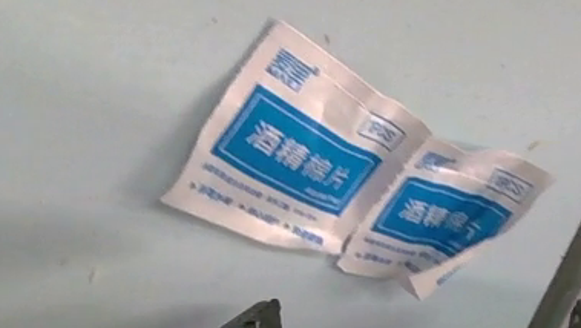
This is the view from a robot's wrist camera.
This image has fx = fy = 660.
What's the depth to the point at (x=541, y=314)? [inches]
8.7
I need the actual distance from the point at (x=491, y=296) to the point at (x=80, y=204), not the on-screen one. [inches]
4.8
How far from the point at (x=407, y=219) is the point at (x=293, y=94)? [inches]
1.9
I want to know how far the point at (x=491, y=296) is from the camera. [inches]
8.0
